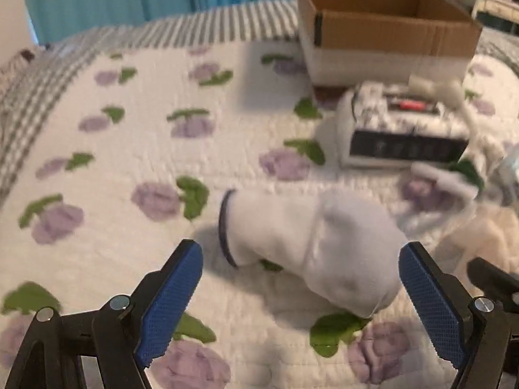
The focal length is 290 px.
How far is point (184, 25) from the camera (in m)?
0.512
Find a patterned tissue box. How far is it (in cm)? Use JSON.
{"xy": [399, 135], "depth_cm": 23.3}
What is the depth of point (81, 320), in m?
0.061
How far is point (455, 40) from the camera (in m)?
0.281
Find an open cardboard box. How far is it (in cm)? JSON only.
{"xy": [385, 32], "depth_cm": 26.9}
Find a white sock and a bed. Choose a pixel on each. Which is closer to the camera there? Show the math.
White sock: pixel (315, 242), depth ~ 16.8 cm
Bed: pixel (114, 144), depth ~ 26.9 cm
Comparison: 16.8 < 26.9
Closer to the camera: white sock
